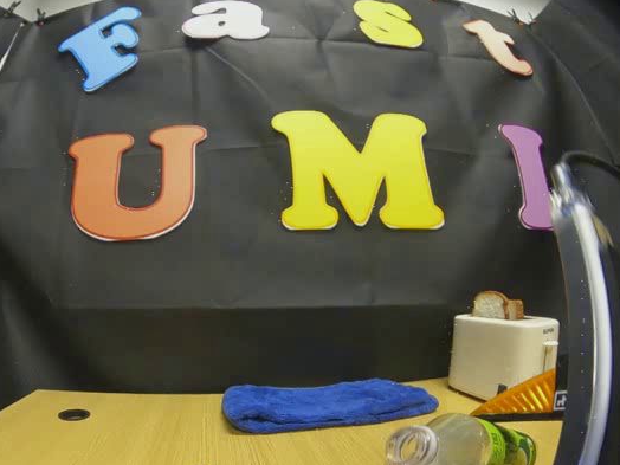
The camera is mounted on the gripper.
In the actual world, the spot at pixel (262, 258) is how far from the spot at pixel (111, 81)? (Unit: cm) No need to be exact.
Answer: Around 63 centimeters
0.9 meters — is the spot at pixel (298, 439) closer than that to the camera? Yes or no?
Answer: Yes
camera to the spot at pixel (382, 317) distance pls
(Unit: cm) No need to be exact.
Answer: Around 70 centimeters
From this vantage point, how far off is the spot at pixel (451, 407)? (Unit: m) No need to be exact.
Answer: Around 0.54 meters
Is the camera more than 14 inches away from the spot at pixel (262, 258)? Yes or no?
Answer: Yes
